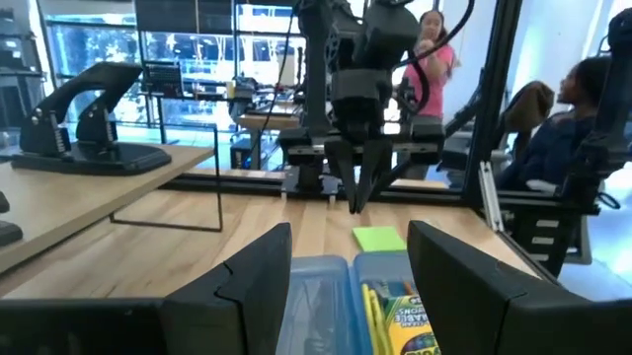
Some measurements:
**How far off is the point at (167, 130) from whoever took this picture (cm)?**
402.3 centimetres

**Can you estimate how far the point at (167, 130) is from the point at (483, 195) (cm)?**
410.1 centimetres

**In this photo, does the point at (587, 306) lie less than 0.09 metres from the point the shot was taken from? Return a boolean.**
true

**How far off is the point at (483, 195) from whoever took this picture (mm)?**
668 millimetres

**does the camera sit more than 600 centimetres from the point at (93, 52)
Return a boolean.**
false

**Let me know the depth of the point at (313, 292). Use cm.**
41.5 centimetres

